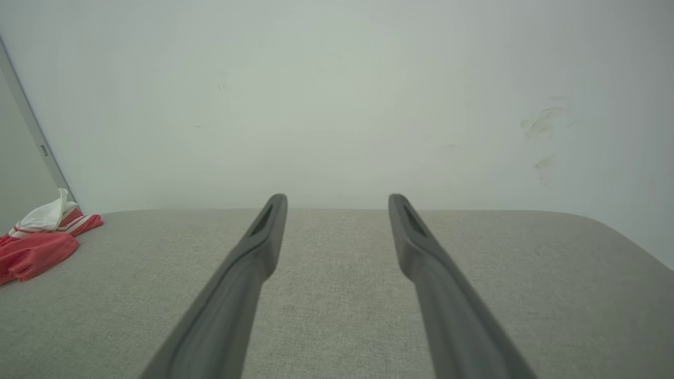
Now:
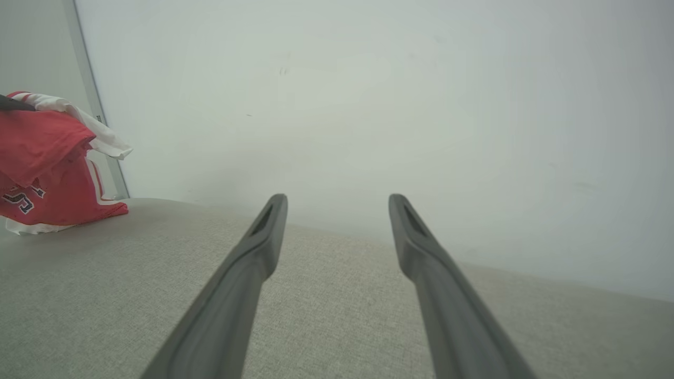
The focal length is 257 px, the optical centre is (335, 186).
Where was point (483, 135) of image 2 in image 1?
[380, 121]
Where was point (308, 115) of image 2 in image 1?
[249, 120]
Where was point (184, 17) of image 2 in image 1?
[122, 46]
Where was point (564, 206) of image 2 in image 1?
[440, 163]
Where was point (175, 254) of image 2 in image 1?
[161, 240]
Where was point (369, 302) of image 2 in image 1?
[307, 237]
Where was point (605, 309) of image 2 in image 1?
[450, 218]
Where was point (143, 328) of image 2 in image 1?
[156, 280]
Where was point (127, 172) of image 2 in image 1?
[77, 196]
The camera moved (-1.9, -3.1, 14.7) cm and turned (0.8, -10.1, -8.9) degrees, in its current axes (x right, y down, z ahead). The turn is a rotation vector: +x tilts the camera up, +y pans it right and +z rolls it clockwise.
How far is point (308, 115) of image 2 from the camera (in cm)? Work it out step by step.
Same point in image 1: (249, 120)
Lens distortion: small
With the camera's turn undone = (249, 120) rotated by (-0.8, 10.1, 8.9) degrees = (307, 118)
Shift in y = 118 - 115 = 3 px, too small to triangulate
Depth by eye ~ 54.1 cm
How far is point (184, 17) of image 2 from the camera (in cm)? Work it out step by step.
Same point in image 1: (122, 46)
Lens distortion: too large to triangulate
Depth by eye ~ 58.8 cm
